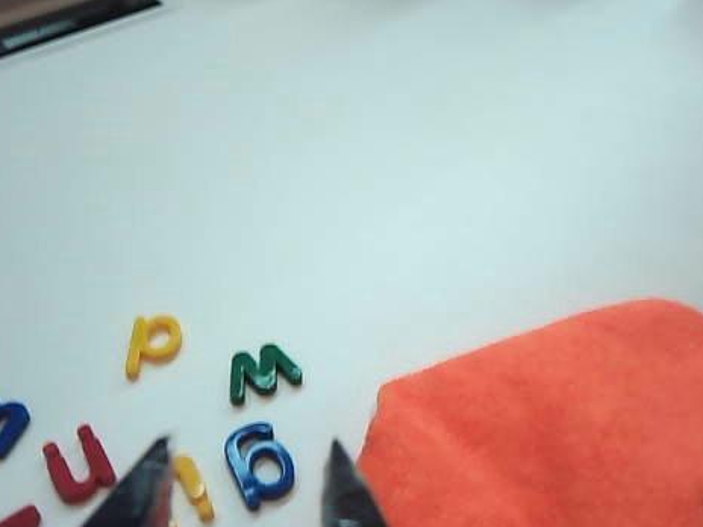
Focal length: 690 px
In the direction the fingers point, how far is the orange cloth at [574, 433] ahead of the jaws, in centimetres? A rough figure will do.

12 centimetres from the fingertips.

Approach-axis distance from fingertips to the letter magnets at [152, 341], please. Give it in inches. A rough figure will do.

Approximately 7 inches.

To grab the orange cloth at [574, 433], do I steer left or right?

Right, I think.

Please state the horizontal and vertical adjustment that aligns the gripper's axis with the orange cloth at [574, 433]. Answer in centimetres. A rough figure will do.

It's 11 centimetres right and 13 centimetres down in the gripper's frame.

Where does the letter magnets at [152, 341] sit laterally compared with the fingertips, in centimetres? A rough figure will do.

7 centimetres left, more or less.

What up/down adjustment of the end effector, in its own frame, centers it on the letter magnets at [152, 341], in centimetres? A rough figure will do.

Shift 14 centimetres down.

